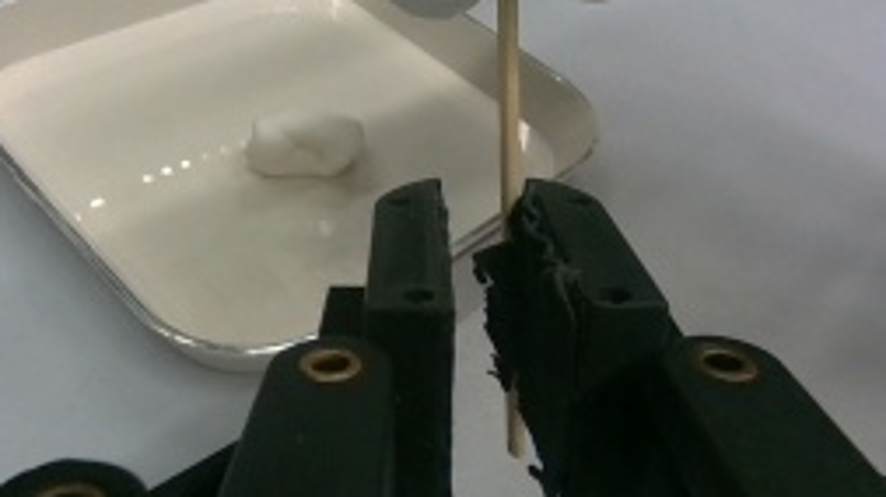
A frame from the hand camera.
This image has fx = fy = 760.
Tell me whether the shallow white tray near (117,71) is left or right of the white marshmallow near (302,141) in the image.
left
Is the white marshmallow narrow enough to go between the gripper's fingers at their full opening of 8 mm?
Nope.
